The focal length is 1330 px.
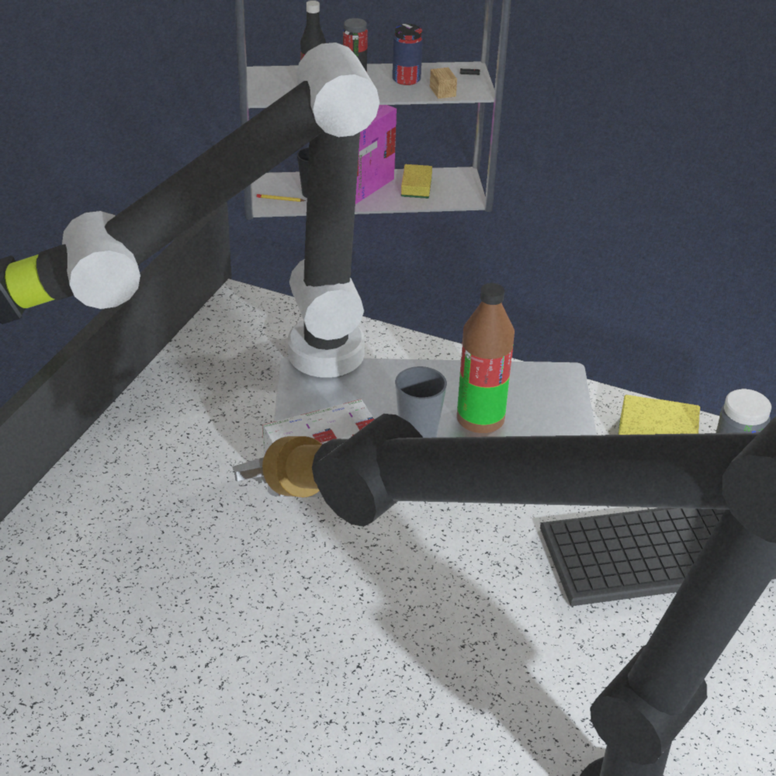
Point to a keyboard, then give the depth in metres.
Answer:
(627,552), 1.606 metres

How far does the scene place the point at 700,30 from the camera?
429.4 cm

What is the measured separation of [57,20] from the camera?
166.19 inches

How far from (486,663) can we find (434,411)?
353 mm

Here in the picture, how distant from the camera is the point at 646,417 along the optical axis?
5.790ft

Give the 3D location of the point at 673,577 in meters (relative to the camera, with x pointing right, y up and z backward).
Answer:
(0.337, -0.224, -1.576)

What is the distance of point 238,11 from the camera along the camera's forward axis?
3.000m

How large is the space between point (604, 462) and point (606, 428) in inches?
29.73

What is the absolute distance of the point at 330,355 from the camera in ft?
6.092

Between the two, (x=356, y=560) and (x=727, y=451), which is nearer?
(x=727, y=451)

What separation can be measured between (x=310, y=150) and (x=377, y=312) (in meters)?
1.373

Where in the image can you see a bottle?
(486,364)

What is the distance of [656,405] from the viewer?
1.784 meters

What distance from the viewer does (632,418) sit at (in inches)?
69.35

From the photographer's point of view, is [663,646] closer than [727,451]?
No

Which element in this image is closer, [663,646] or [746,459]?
[746,459]

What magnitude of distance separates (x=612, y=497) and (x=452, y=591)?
0.538 m

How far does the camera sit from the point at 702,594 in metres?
1.073

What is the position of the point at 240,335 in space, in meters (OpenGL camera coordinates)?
(-0.215, 0.076, -1.945)
